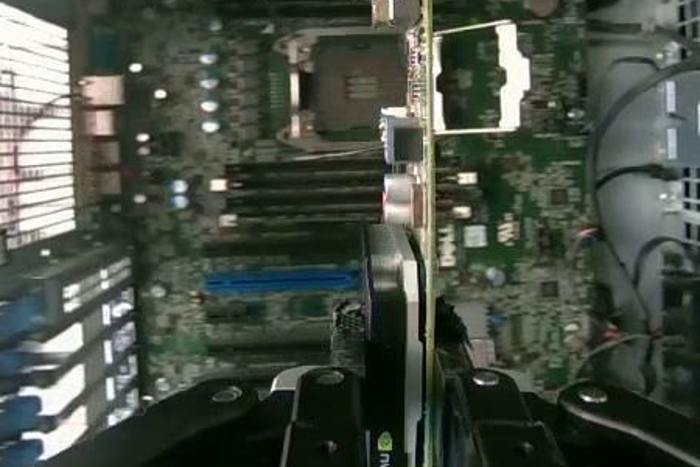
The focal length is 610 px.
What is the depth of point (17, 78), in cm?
28.2
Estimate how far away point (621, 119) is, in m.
0.395
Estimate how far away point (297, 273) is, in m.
0.379
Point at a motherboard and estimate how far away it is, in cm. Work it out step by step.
Position in the image: (265, 78)
Endpoints: (121, 165), (583, 156)
Span in the image = √((583 − 121)² + (165 − 156)²) = 462 px
Physical span ≈ 28.5 cm
Depth = focal length × physical span ÷ span in the image = 610 × 28.5 ÷ 462 = 37.6 cm
